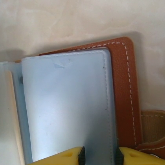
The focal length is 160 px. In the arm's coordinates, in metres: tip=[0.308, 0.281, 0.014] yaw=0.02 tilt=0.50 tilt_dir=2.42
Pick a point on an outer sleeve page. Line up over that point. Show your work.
Outer sleeve page: at (69, 106)
Where the gripper would land: (101, 154)
Gap right in the picture ≈ -0.017 m
Gap up in the picture ≈ 0.029 m
Picture right, in the arm's axes = (cos(yaw), sin(yaw)) = (cos(0.02), sin(0.02)) = (1.000, 0.020)
Picture up, in the arm's axes = (-sin(yaw), cos(yaw)) = (-0.020, 1.000)
Move = gap right × picture right + gap up × picture up = -0.017 × (1.000, 0.020) + 0.029 × (-0.020, 1.000) = (-0.018, 0.029) m
Target = tip + move = (0.308, 0.281) + (-0.018, 0.029) = (0.290, 0.310) m
Distance to move = √((-0.018)² + 0.029²) = 0.034 m
Lined up already (within 0.02 m)? 0.034 ≥ 0.02, so no
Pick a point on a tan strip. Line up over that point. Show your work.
Tan strip: at (15, 120)
Where the gripper would land: (101, 154)
Gap right in the picture ≈ -0.062 m
Gap up in the picture ≈ 0.017 m
Picture right, in the arm's axes = (cos(yaw), sin(yaw)) = (cos(0.02), sin(0.02)) = (1.000, 0.020)
Picture up, in the arm's axes = (-sin(yaw), cos(yaw)) = (-0.020, 1.000)
Move = gap right × picture right + gap up × picture up = -0.062 × (1.000, 0.020) + 0.017 × (-0.020, 1.000) = (-0.062, 0.016) m
Target = tip + move = (0.308, 0.281) + (-0.062, 0.016) = (0.246, 0.297) m
Distance to move = √((-0.062)² + 0.016²) = 0.064 m
Lined up already (within 0.02 m)? 0.064 ≥ 0.02, so no
